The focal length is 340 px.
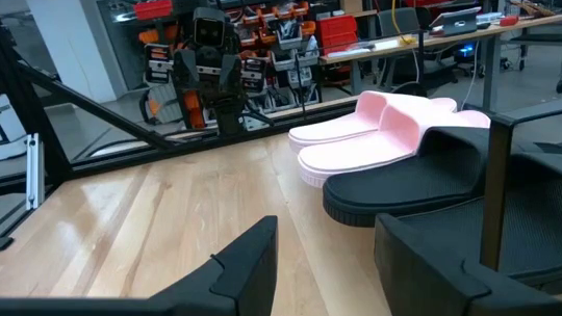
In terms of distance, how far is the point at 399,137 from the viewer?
0.393 meters

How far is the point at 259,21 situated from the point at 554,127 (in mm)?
2297

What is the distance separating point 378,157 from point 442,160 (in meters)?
0.067

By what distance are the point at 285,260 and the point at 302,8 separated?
210.4 cm

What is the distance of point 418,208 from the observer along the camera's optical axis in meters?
0.272

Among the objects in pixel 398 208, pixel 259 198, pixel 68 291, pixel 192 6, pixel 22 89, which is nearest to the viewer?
pixel 398 208

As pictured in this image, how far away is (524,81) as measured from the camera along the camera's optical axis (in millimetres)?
3461

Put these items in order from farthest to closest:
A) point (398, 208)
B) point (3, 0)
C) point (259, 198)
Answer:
1. point (3, 0)
2. point (259, 198)
3. point (398, 208)

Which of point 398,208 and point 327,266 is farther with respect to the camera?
point 327,266

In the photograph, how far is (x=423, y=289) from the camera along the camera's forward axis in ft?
0.234

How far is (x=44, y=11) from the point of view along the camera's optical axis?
199.34 inches

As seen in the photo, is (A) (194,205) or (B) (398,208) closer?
(B) (398,208)

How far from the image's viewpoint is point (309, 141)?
45.1cm

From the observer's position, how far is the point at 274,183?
51.9 cm

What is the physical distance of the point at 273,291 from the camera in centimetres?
9.3

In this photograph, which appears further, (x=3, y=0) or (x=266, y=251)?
(x=3, y=0)

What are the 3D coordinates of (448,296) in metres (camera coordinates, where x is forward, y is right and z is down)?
(0.062, 0.032, 0.027)

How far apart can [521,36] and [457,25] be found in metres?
1.815

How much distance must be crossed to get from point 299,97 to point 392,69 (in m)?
0.975

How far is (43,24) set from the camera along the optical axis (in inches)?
200.39

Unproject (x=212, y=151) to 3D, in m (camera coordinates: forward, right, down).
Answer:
(0.710, -0.142, -0.013)

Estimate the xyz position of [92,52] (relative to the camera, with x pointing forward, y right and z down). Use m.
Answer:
(5.391, -2.945, -1.645)

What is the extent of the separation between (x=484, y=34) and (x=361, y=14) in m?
2.594
